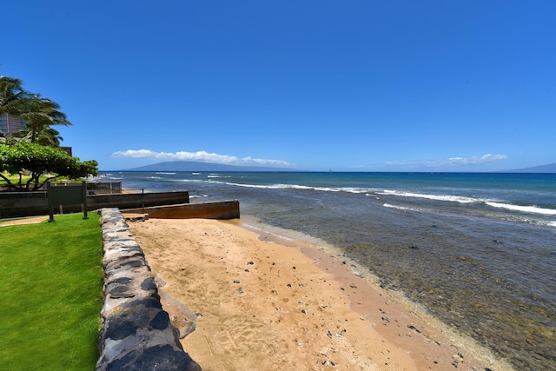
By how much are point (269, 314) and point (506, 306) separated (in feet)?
19.5

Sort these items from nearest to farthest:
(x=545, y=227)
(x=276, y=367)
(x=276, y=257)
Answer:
1. (x=276, y=367)
2. (x=276, y=257)
3. (x=545, y=227)

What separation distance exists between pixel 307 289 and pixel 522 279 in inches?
269

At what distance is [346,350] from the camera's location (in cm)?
450

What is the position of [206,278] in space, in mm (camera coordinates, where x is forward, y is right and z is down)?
(6516, -1819, 2359)

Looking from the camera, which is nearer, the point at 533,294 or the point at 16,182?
the point at 533,294

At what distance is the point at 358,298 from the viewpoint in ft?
21.5

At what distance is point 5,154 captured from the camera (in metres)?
13.0

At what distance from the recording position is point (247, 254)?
9.10 meters

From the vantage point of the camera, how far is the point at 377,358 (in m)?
4.40

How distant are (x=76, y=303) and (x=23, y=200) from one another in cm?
1247

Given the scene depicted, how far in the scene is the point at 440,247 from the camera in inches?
442

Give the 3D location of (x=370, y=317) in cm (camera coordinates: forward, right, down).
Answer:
(570, 206, 293)

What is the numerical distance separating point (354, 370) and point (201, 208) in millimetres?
13218

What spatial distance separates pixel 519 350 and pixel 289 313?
437 centimetres

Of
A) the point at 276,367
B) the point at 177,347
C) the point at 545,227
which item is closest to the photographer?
the point at 177,347

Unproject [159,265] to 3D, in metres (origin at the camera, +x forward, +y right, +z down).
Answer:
(6.79, -3.14, 2.12)

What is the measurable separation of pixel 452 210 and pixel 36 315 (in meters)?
25.2

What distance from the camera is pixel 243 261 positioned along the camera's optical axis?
8234 mm

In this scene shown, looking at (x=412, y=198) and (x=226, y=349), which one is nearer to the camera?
(x=226, y=349)

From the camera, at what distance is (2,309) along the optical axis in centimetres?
325

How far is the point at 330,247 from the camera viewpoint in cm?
1101

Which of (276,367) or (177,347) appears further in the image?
(276,367)
